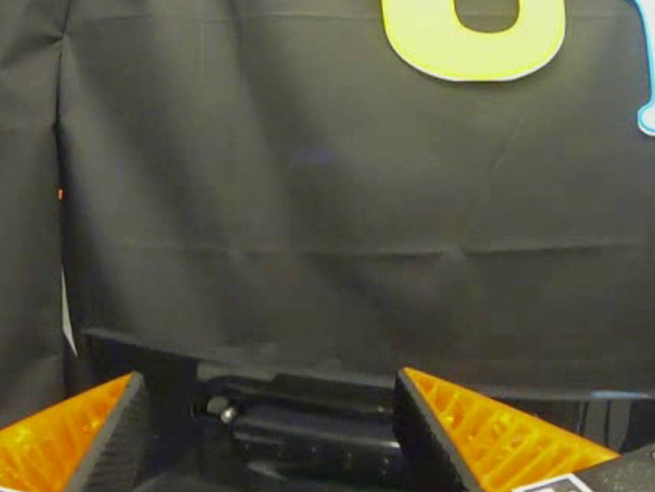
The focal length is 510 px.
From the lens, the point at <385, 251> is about 74.1 centimeters away.
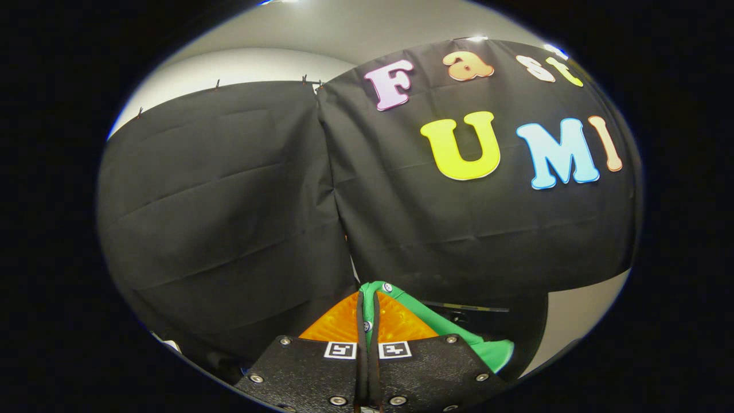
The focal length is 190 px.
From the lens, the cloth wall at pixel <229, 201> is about 60.0 centimeters away.
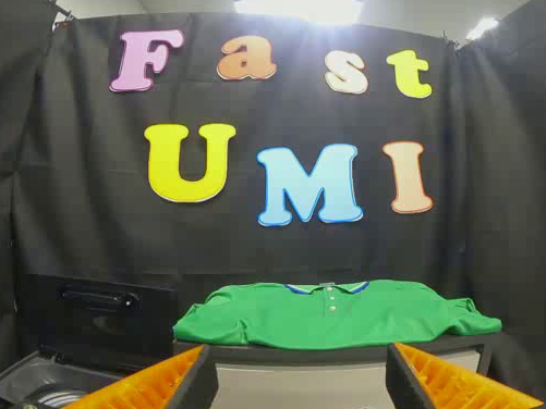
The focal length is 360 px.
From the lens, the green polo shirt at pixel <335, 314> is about 44.9 centimeters away.
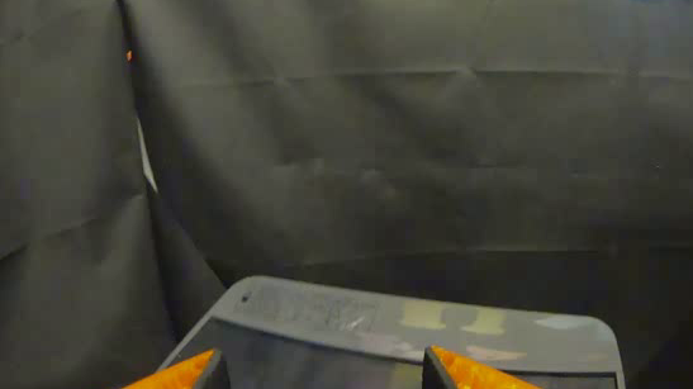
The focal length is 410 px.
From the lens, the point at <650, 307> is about 72.9 centimeters away.
